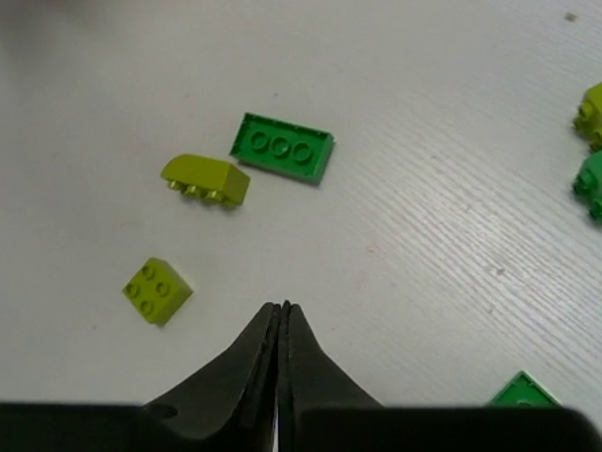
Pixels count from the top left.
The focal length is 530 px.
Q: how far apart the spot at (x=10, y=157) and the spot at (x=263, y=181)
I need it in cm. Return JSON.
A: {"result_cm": 23.2}
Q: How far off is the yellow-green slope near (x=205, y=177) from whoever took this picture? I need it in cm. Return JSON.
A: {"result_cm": 33.5}
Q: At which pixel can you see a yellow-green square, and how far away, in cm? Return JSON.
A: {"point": [157, 292], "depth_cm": 33.8}
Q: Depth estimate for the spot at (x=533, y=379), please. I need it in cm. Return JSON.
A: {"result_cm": 27.6}
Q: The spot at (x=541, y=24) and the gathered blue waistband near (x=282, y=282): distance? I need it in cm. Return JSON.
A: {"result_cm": null}
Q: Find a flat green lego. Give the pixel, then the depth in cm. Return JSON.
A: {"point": [284, 146], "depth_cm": 35.1}
